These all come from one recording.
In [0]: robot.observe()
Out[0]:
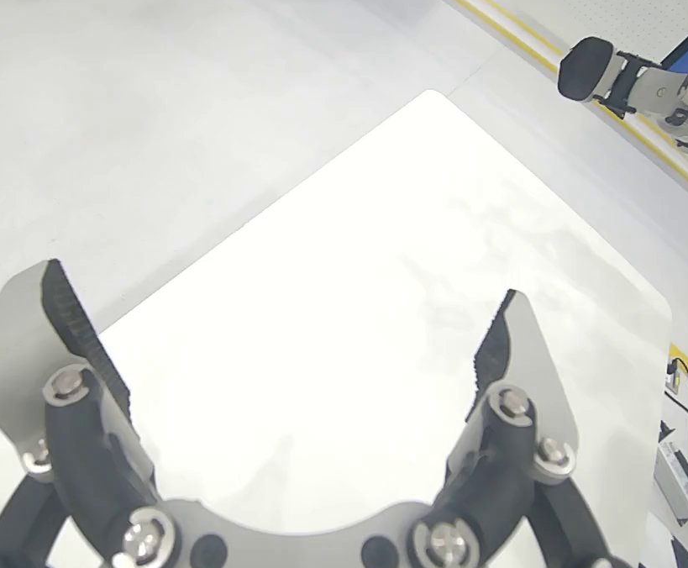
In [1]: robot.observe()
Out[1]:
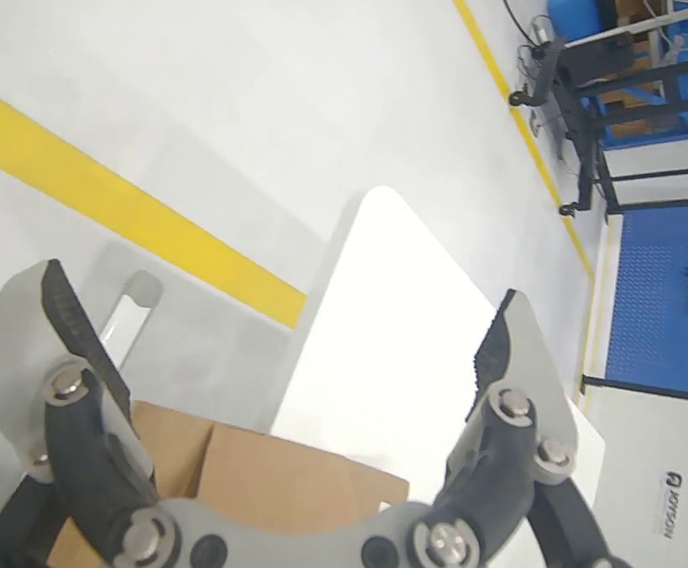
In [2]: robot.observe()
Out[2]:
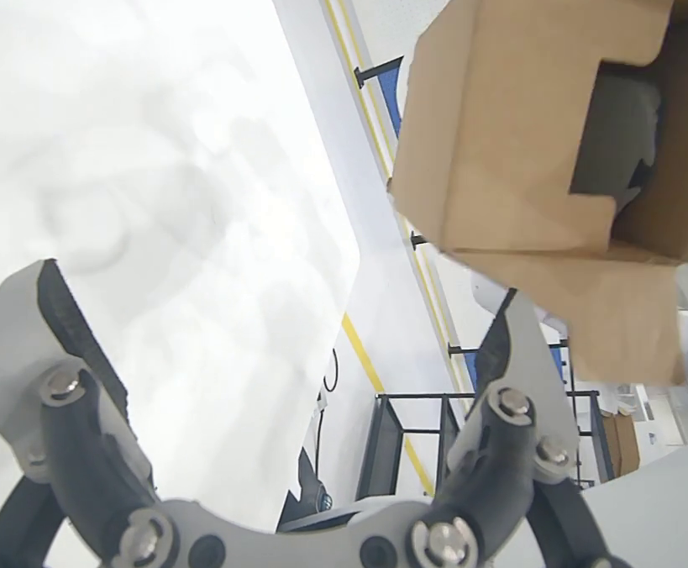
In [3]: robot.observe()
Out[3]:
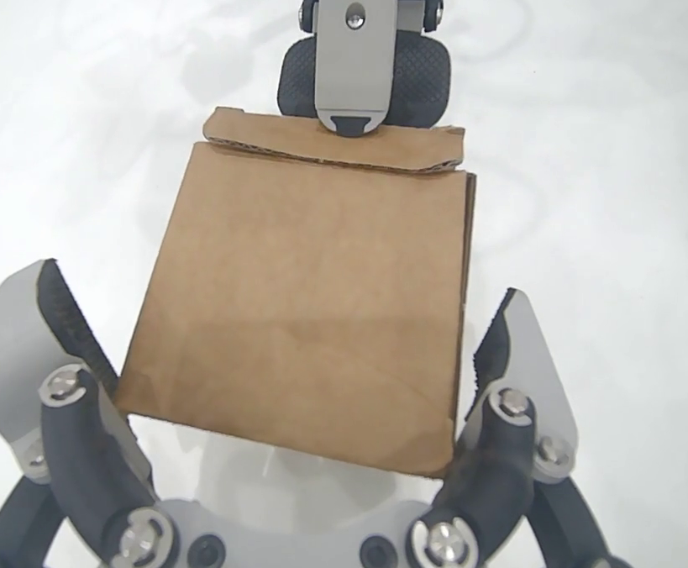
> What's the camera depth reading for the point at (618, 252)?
193 mm.
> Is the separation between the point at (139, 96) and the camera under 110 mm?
No.
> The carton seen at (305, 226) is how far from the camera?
107 mm.
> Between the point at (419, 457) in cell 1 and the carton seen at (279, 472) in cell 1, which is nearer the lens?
The carton seen at (279, 472) in cell 1.
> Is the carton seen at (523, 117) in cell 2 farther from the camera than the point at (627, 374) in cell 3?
No.
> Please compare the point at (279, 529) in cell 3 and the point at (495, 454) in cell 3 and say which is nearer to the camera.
The point at (495, 454) in cell 3.
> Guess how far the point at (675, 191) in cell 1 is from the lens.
3315 mm.
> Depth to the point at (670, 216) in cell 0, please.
2330 mm.
